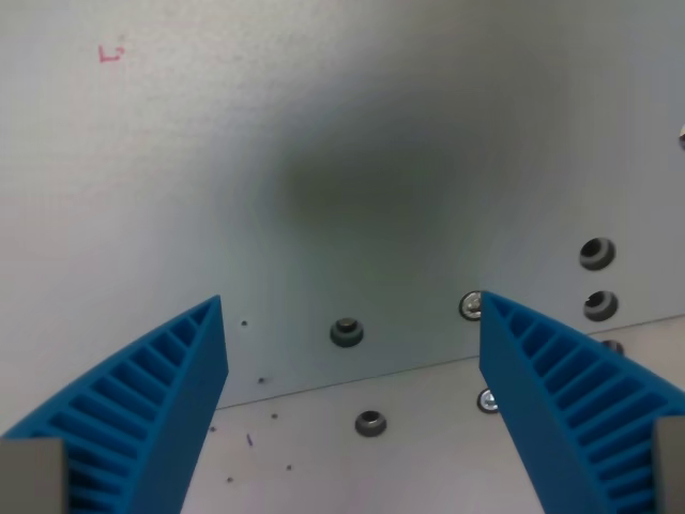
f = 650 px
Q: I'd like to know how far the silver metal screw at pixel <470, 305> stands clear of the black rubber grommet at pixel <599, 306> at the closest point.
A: 5.5 centimetres.
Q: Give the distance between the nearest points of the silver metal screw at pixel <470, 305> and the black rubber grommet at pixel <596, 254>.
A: 5.3 centimetres.
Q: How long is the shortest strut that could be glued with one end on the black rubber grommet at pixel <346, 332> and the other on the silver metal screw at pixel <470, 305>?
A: 5.3 centimetres.
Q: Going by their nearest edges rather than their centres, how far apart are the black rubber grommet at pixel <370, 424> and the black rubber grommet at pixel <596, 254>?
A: 13.8 centimetres.
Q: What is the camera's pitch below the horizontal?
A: 68 deg.
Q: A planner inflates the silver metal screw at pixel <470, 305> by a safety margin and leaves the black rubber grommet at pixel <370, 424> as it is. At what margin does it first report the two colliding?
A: 7.6 centimetres.
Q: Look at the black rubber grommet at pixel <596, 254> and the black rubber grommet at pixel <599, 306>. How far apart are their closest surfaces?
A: 1.3 centimetres.
